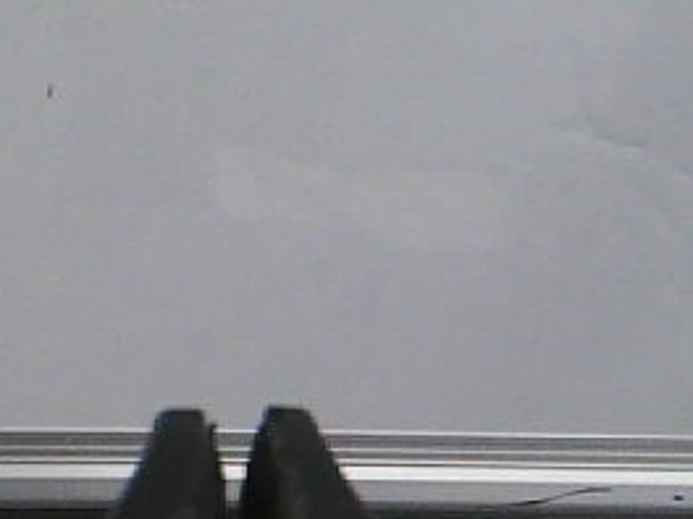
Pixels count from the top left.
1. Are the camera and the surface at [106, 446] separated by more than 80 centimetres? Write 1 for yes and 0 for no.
0
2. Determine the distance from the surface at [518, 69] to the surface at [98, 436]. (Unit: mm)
Straight-line distance, the surface at [518, 69] to the surface at [98, 436]: 130 millimetres.
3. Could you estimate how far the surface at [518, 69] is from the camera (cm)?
Measured from the camera, the surface at [518, 69] is 28.0 centimetres away.
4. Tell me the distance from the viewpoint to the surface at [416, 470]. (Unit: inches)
The estimated depth of the surface at [416, 470] from the camera is 12.7 inches.
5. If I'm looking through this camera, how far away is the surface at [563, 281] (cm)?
The surface at [563, 281] sits 30.6 centimetres from the camera.
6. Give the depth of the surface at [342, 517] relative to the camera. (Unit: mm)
From the lens, the surface at [342, 517] is about 94 millimetres away.
